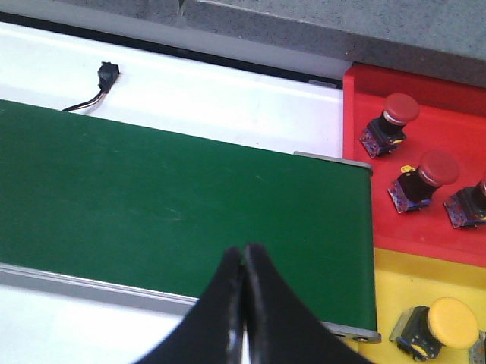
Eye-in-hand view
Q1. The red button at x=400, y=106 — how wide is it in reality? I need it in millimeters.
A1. I'd say 36 mm.

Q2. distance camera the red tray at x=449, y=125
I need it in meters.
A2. I'd estimate 0.492 m.

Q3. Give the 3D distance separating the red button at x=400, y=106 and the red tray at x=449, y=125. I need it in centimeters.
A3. approx 14.4 cm

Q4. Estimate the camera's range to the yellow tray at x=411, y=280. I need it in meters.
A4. It's roughly 0.375 m from the lens.

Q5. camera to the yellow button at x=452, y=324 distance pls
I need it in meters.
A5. Looks like 0.282 m.

